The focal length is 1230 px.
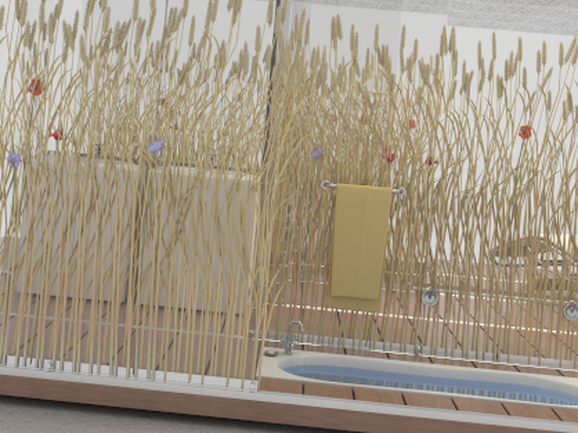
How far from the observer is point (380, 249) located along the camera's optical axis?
20.9ft

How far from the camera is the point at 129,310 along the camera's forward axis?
5.23 m

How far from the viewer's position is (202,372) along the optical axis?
5.25 meters

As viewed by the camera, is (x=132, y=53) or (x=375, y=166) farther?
(x=375, y=166)

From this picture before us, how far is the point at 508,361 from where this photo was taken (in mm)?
6497

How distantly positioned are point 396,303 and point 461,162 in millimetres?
809

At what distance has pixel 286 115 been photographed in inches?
252

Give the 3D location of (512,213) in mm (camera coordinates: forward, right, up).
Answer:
(6436, 1154, 18)

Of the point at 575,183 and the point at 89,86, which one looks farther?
the point at 575,183

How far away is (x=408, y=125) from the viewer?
252 inches

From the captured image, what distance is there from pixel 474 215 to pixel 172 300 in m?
1.93

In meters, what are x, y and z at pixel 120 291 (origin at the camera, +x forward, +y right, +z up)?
(5.23, -0.72, -0.32)

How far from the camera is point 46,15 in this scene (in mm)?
5137

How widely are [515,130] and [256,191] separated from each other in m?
1.82

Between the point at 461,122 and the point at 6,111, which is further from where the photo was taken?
the point at 461,122

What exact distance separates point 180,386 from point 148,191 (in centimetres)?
84

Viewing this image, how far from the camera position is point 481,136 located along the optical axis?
252 inches

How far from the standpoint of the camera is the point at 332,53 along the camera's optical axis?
6377mm

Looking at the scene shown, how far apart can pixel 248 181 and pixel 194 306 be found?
0.58 m

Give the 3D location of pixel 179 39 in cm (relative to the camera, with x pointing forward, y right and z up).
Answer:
(514, -47, 75)

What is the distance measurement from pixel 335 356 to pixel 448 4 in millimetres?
1897
